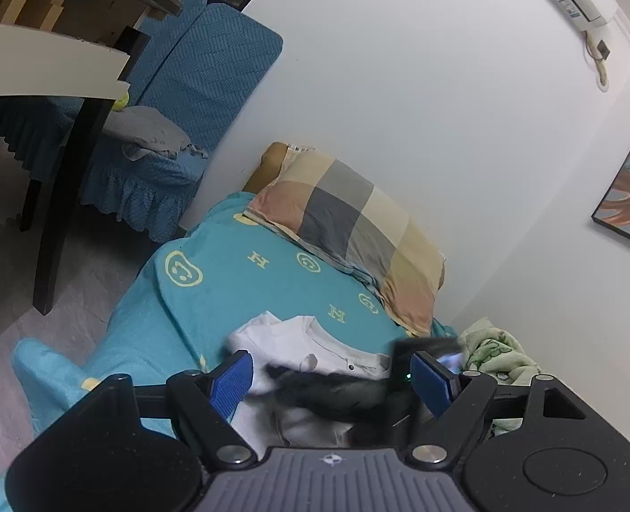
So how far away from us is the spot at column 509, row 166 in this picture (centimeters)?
125.8 centimeters
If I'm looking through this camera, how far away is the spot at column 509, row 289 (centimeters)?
131.9 centimeters
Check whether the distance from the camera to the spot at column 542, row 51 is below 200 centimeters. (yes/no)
yes
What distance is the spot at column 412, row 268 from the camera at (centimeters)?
111.7 centimeters
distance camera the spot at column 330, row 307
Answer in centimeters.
74.7 centimeters
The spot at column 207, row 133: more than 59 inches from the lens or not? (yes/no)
no
